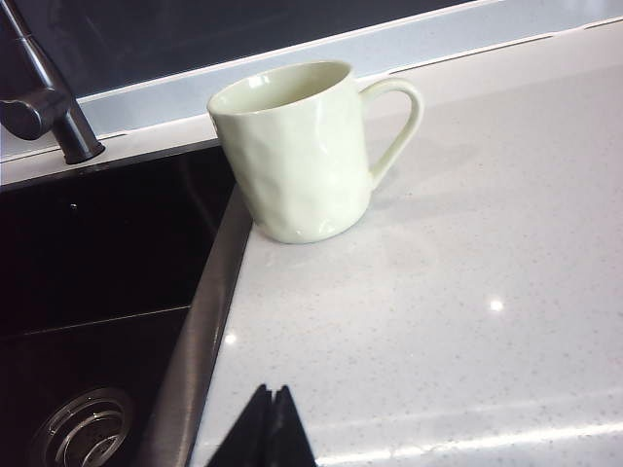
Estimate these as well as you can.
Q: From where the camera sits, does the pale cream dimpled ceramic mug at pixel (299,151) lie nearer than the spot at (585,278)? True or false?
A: false
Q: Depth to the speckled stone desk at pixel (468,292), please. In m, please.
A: 0.219 m
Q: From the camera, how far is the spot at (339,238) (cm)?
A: 28.2 cm
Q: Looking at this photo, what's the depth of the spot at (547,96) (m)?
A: 0.387 m
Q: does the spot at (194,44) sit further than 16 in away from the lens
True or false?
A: true
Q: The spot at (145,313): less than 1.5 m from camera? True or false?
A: true
